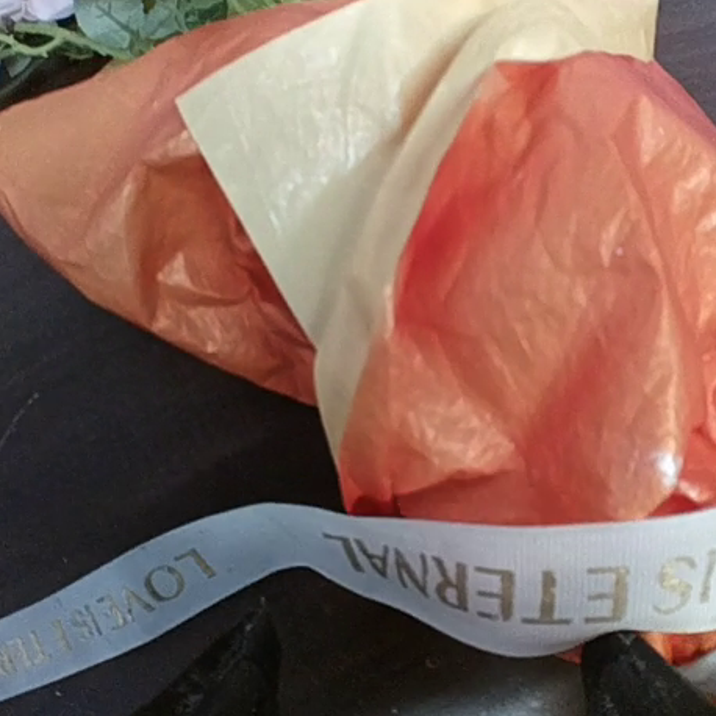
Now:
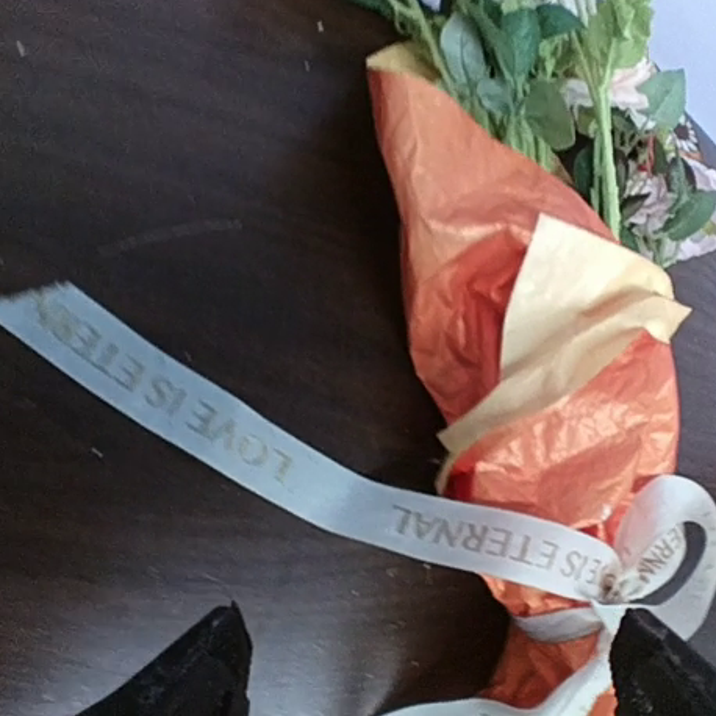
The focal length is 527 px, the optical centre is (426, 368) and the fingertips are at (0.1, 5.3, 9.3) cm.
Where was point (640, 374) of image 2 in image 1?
[562, 143]
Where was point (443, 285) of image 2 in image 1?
[186, 288]
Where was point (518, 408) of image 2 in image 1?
[348, 380]
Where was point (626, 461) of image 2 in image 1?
[649, 331]
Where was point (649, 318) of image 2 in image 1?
[505, 38]
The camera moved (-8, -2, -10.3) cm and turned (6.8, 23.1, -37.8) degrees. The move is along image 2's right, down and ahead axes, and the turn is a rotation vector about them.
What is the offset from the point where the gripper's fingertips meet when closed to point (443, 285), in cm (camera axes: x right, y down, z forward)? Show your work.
Match in image 1: (186, 288)
Lens distortion: significant, but it mostly cancels in the depth
Without the rotation = (186, 288) rotated by (-6.8, -23.1, 37.8) degrees = (6, 92)
Disparity in x = 6 - 443 = -437 px
Pixels from centre = 6 - 426 = -420 px
Depth = (focal length * move right - pixels from centre * move ahead) / disparity = (527 * (-8) - (-420) * (-10.3)) / (-437) = (-4216 - 4326) / (-437) = -8542 / (-437) = 19.5 cm
Right of the camera = (x - centre x) * depth / focal length = (443 - 426) * 19.5 / 527 = 0.6 cm
Down from the camera = (y - centre y) * depth / focal length = (285 - 368) * 19.5 / 527 = -3.1 cm
Offset = (right, down, depth) - fingertips = (0.6, -3.1, 19.5) - (0.1, 5.3, 9.3) = (0.5, -8.4, 10.2) cm
Between the fingers? no
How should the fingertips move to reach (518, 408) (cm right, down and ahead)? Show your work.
Match in image 1: (348, 380)
Lens distortion: small
Without the rotation = (348, 380) rotated by (-6.8, -23.1, 37.8) degrees = (109, 311)
Disparity in x = 109 - 518 = -409 px
Pixels from centre = 109 - 426 = -317 px
Depth = (focal length * move right - pixels from centre * move ahead) / disparity = (527 * (-8) - (-317) * (-10.3)) / (-409) = (-4216 - 3265.1) / (-409) = -7481.1 / (-409) = 18.3 cm
Right of the camera = (x - centre x) * depth / focal length = (518 - 426) * 18.3 / 527 = 3.2 cm
Down from the camera = (y - centre y) * depth / focal length = (408 - 368) * 18.3 / 527 = 1.4 cm
Offset = (right, down, depth) - fingertips = (3.2, 1.4, 18.3) - (0.1, 5.3, 9.3) = (3.1, -3.9, 9.0) cm
Between the fingers? no
